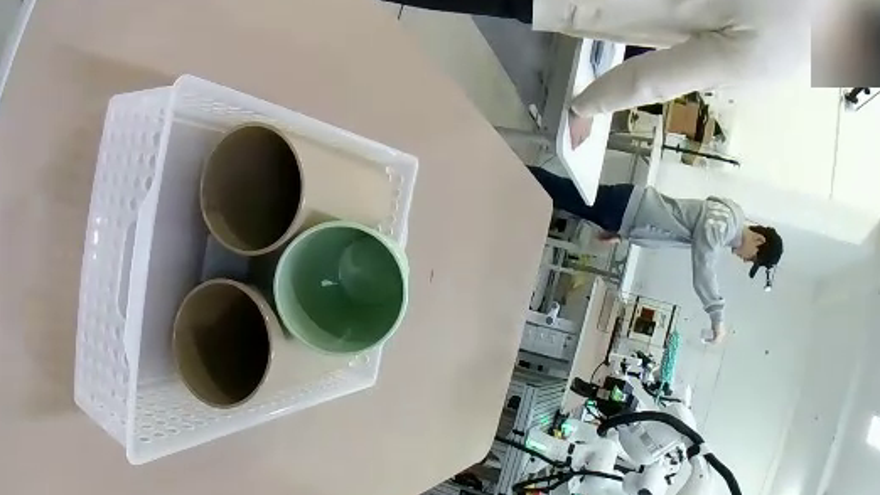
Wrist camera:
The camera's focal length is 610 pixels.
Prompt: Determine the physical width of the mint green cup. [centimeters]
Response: 8.5 cm.

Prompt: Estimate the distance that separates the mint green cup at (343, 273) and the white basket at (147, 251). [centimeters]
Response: 15.0 cm.

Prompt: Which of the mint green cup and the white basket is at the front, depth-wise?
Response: The white basket.

